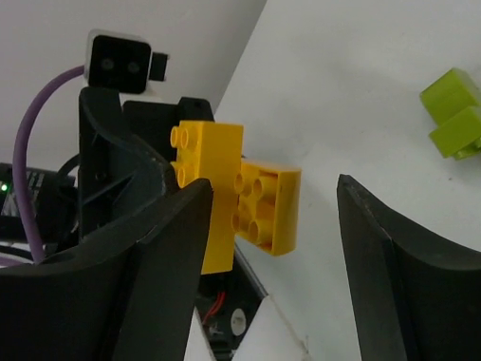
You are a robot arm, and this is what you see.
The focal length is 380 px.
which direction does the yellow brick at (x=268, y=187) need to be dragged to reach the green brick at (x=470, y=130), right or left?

right

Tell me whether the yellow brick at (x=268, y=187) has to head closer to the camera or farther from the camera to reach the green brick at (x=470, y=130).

farther

